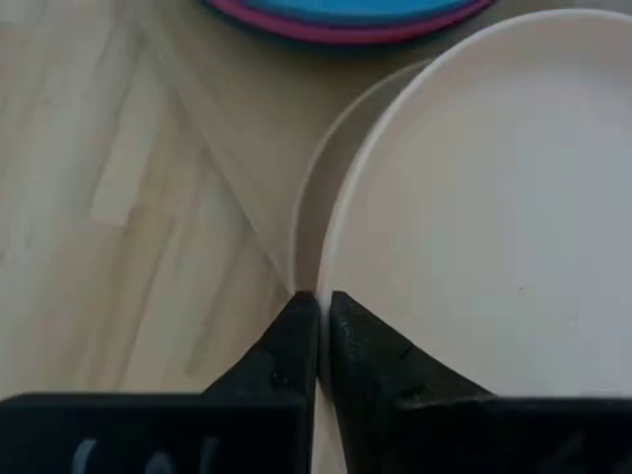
Q: Okay, how far behind the spot at pixel [419, 421] does the spot at pixel [353, 105] sit? No need to be exact.
A: about 17cm
Q: Which is at less depth: the spot at pixel [66, 94] or the spot at pixel [549, 55]?
A: the spot at pixel [549, 55]
Q: I'd like the distance from the camera to the spot at pixel [502, 285]. No need to be exact.
A: about 15cm
